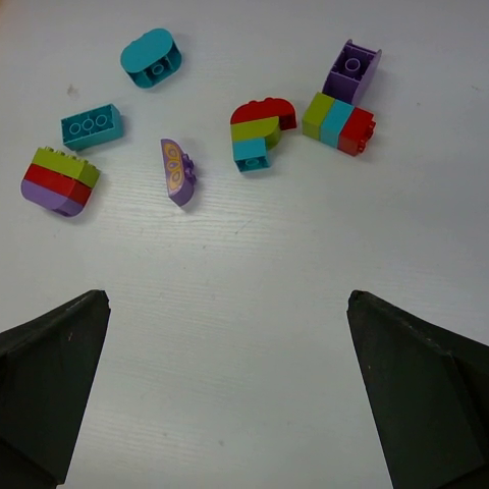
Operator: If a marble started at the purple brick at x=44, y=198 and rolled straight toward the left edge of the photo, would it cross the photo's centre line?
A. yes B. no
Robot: B
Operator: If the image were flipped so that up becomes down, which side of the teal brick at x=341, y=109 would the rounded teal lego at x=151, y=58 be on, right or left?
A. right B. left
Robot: B
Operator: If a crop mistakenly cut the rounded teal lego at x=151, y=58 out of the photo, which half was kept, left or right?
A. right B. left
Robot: A
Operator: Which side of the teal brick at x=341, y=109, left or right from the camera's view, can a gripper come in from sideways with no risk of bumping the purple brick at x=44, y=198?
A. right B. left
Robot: A
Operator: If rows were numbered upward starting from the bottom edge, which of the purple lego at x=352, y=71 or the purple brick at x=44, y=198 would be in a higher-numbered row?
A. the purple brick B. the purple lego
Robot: B
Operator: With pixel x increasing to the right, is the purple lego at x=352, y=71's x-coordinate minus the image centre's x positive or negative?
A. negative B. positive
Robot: B
